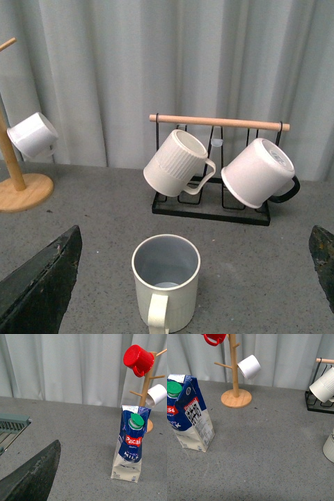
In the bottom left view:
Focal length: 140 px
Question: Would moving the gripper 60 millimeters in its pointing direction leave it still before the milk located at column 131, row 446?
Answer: Yes

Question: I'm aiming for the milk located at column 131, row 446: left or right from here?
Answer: right

